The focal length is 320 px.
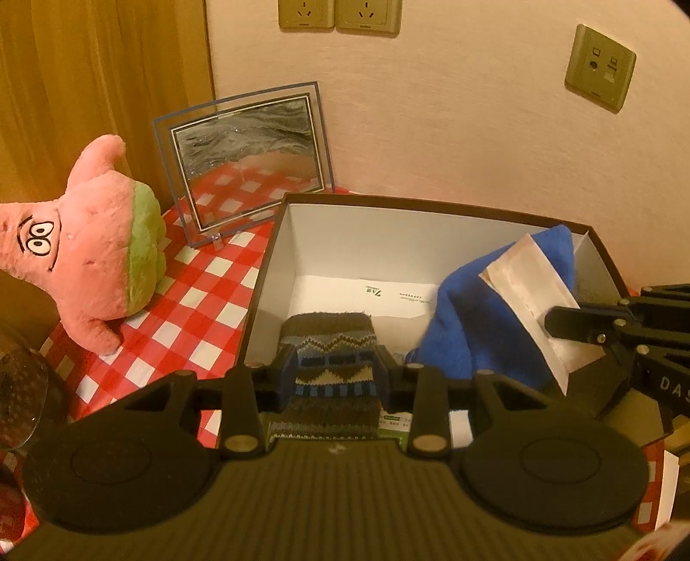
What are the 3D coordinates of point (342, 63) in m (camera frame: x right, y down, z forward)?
(0.009, -0.279, 0.361)

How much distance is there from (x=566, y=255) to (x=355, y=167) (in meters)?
0.329

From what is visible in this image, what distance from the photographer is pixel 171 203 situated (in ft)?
1.518

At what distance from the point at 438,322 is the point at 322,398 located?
12.0 centimetres

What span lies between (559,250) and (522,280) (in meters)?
0.140

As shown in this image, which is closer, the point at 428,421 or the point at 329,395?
the point at 428,421

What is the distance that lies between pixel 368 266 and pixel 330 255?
44 millimetres

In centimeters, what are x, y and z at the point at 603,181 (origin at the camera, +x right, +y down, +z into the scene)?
(35.6, -12.2, 30.1)

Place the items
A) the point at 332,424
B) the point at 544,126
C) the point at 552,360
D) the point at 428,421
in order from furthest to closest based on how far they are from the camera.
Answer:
the point at 544,126 > the point at 332,424 > the point at 552,360 > the point at 428,421

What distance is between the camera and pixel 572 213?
356 mm

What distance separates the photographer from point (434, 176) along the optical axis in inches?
16.79

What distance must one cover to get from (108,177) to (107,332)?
0.166 m

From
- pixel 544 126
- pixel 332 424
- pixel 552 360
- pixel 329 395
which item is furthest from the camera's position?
pixel 544 126

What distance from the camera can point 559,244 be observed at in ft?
0.813

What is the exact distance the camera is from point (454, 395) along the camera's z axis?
8.6 centimetres

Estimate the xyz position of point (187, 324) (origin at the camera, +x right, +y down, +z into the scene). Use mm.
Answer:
(-163, 55, 323)

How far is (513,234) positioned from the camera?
291mm

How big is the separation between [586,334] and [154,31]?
21.64 inches

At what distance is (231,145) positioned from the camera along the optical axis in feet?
1.176

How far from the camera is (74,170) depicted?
24.6 centimetres

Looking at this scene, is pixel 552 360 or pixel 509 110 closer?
pixel 552 360

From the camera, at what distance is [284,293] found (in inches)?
12.14

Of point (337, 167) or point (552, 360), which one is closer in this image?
point (552, 360)
